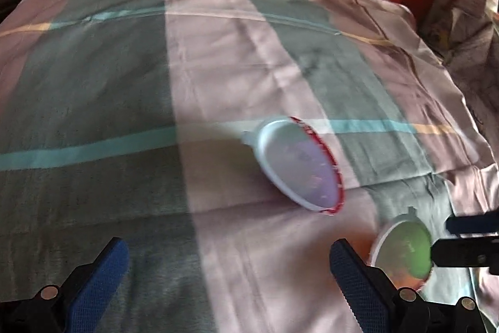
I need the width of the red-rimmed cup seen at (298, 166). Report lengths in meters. 0.071
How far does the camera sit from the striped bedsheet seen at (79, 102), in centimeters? 17.0
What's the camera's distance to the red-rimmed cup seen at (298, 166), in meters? 0.169
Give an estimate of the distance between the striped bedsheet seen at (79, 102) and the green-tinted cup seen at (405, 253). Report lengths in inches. 10.9
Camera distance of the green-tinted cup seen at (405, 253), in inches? 5.8
